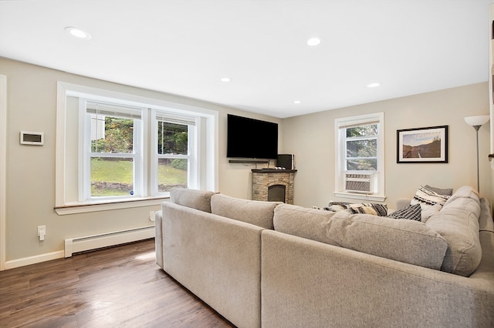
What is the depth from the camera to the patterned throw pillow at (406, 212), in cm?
151.5
